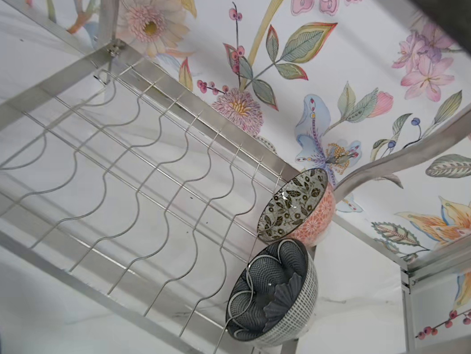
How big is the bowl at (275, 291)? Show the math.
Actual size ≈ 11.4 cm
Edge pixels: (257, 345), (293, 238)
Apparent size = √((293 - 257)² + (345 - 238)²) = 113 px
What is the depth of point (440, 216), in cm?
54.7
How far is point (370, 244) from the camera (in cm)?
60.1
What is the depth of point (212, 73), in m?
0.490
